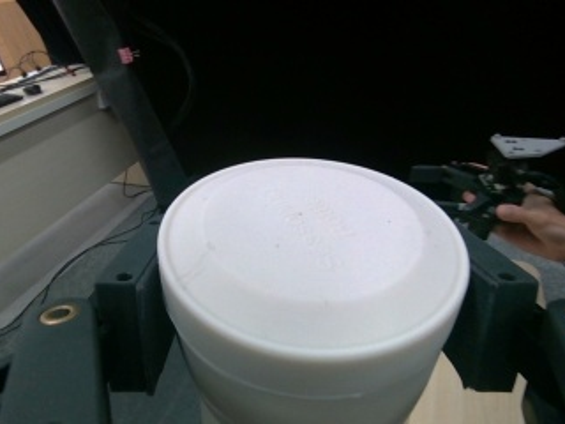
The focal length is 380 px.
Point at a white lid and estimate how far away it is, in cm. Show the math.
Pixel: (313, 257)
Endpoints: (159, 255), (467, 255)
Size in the image = 467 - 159 = 308 px
Physical size ~ 5.9 cm
Distance = focal length * physical size / size in the image = 380 * 5.9 / 308 = 7.3 cm
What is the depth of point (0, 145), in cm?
152.2
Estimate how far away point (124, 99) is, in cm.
165.5
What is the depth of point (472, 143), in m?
1.25
